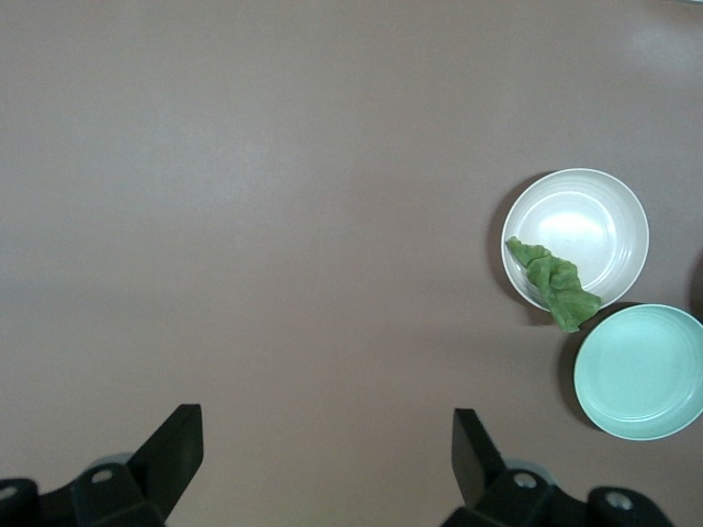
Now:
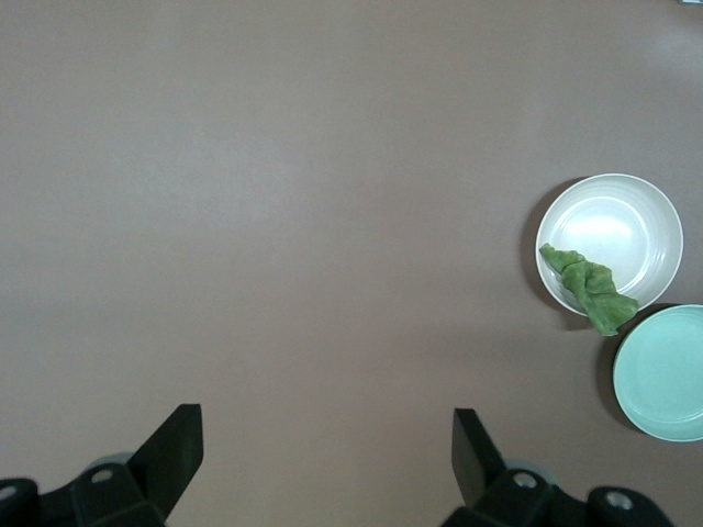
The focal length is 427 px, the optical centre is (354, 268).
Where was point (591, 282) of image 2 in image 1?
[556, 278]
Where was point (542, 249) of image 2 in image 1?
[508, 242]
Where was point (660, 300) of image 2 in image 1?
[624, 298]
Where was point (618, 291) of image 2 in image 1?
[584, 288]
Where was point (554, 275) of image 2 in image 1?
[520, 269]
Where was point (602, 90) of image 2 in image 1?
[575, 83]
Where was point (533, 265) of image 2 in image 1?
[498, 258]
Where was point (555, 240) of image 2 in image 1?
[522, 234]
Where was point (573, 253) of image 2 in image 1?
[539, 247]
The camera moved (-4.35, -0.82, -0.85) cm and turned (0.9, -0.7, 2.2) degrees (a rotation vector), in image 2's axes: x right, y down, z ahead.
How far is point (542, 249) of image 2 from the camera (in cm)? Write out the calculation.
Same point in image 1: (508, 242)
Lens distortion: small
Without the rotation = (508, 242) rotated by (-0.9, 0.7, -2.2) degrees = (513, 243)
Disparity in x = 513 - 542 = -29 px
Pixels from centre = 513 - 354 = 159 px
Depth = (focal length · move right - pixels from centre · move ahead) / disparity = (427 · (-4.35) - 159 · (-0.85)) / (-29) = (-1857.45 - (-135.15)) / (-29) = -1722.3 / (-29) = 59.4 cm
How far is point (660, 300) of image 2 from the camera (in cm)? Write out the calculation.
Same point in image 1: (624, 298)
Lens distortion: small
Without the rotation = (624, 298) rotated by (-0.9, 0.7, -2.2) degrees = (633, 294)
Disparity in x = 633 - 660 = -27 px
Pixels from centre = 633 - 354 = 279 px
Depth = (focal length · move right - pixels from centre · move ahead) / disparity = (427 · (-4.35) - 279 · (-0.85)) / (-27) = (-1857.45 - (-237.15)) / (-27) = -1620.3 / (-27) = 60.0 cm
